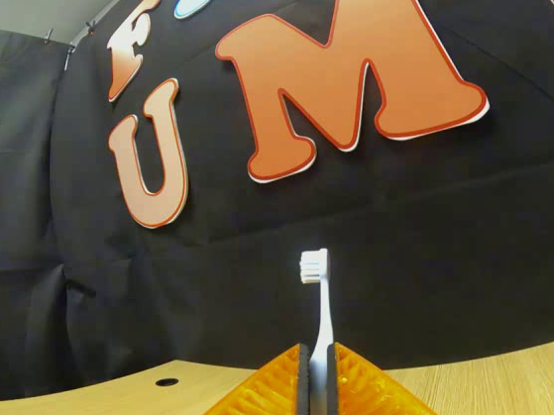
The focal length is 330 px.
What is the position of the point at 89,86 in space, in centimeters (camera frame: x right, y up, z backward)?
(-60.7, 45.4, -86.2)

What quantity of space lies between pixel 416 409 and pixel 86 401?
2.441ft

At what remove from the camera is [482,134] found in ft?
1.10

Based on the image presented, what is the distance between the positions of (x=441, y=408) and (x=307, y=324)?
276 mm

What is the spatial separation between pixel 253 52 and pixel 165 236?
45.9cm

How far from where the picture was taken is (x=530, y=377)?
257 mm

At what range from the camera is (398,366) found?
0.43 m

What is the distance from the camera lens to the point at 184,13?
1.995 ft

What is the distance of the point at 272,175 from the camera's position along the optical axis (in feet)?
1.65

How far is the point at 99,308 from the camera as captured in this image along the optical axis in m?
0.83

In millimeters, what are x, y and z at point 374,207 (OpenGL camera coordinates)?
(130, 2, -426)

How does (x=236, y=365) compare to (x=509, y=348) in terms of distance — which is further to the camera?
(x=236, y=365)

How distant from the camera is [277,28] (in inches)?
18.07

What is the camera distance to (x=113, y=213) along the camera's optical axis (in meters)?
0.80

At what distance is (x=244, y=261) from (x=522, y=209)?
0.45m

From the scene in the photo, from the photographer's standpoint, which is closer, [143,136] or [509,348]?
[509,348]

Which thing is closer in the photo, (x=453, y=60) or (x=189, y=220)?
(x=453, y=60)

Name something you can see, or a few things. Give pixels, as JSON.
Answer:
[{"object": "toothbrush", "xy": [320, 324]}]
